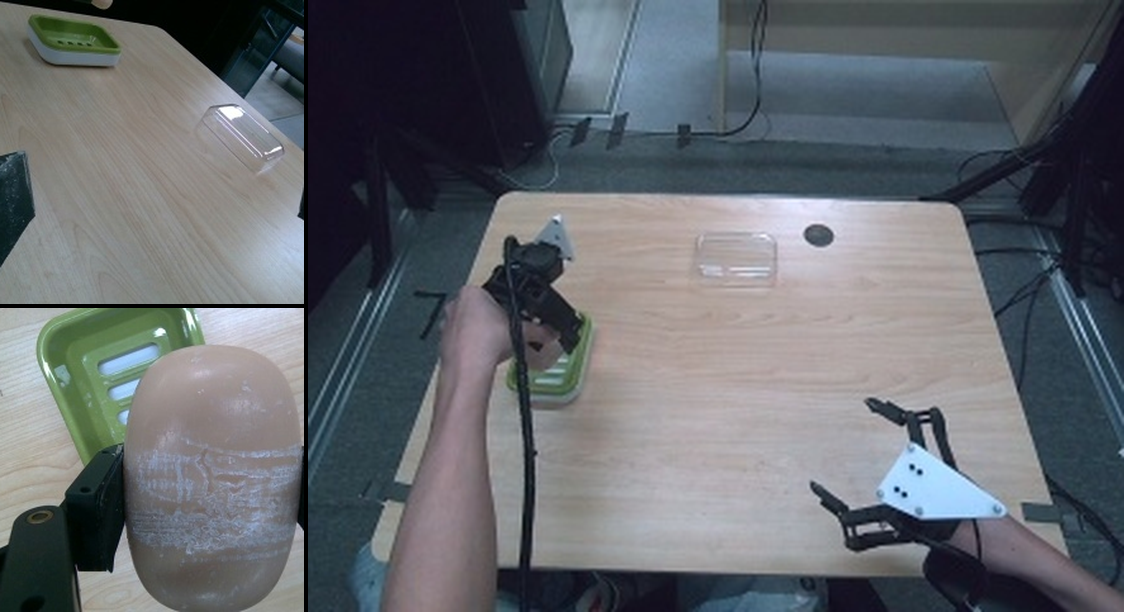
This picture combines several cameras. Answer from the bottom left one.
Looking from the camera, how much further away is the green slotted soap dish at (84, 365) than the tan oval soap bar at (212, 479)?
Around 116 millimeters
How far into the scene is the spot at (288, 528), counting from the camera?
Around 73 millimeters
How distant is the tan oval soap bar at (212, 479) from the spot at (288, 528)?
Around 27 millimeters
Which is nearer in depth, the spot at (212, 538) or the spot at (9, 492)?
The spot at (212, 538)
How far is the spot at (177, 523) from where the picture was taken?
Around 73 millimeters
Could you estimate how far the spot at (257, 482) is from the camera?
Around 69 millimeters
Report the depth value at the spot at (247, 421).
Around 67 millimeters
